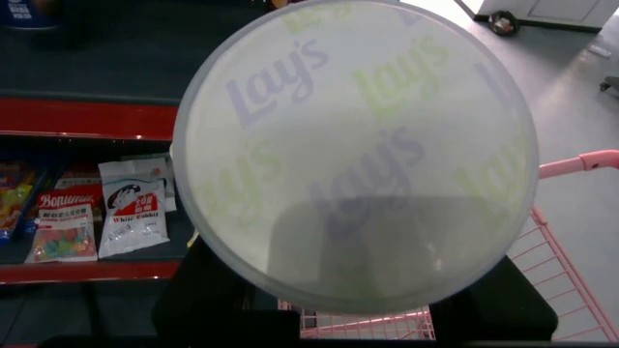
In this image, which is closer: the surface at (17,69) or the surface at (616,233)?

The surface at (17,69).

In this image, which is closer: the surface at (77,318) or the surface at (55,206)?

The surface at (55,206).

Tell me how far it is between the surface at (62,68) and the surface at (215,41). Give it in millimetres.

194 mm.

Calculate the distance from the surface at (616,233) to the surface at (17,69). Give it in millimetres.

2370 mm.

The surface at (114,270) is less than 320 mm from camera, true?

No.

